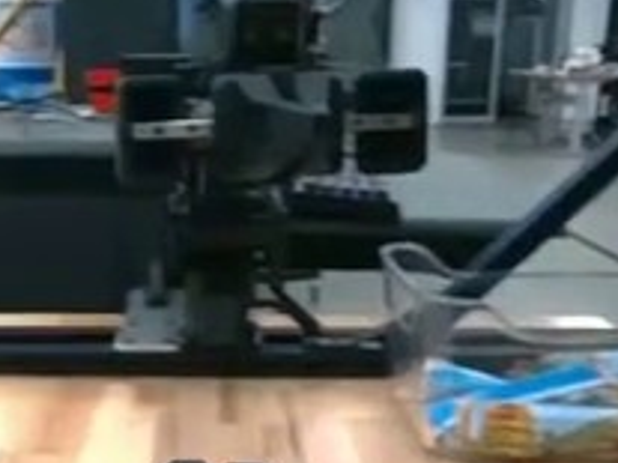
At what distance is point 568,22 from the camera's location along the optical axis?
509.9 cm

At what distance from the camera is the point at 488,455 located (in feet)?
2.53

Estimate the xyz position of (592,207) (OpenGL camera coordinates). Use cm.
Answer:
(26.8, 1.9, -101.2)

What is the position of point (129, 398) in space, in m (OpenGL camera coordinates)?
(-0.162, -0.151, -0.856)

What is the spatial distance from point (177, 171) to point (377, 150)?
0.16 m

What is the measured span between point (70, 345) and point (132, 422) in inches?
9.38

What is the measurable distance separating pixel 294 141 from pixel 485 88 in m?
4.46

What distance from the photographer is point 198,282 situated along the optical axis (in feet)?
3.19

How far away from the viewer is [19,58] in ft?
6.18

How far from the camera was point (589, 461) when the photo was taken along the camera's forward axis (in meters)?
0.78

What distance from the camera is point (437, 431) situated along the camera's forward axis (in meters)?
0.78

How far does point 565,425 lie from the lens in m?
0.78

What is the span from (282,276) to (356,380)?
129mm

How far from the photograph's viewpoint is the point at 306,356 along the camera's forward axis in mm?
949

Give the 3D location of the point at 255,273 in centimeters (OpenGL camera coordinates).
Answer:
(-5.5, -4.2, -95.9)

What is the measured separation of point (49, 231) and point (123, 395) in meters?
1.73

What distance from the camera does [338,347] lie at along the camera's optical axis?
3.141ft
